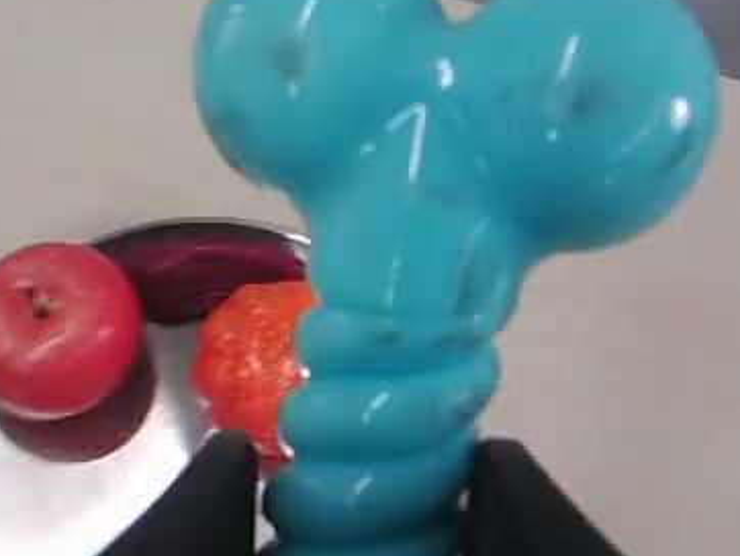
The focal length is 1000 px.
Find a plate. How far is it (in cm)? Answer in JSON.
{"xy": [29, 514], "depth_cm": 47.8}
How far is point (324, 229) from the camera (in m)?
0.12
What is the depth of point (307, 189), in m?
0.12
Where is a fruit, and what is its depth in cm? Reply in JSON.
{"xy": [250, 362], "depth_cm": 45.7}
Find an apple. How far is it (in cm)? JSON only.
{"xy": [50, 330], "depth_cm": 44.6}
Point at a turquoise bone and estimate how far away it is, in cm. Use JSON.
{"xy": [393, 379], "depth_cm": 11.0}
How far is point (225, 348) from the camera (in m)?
0.46
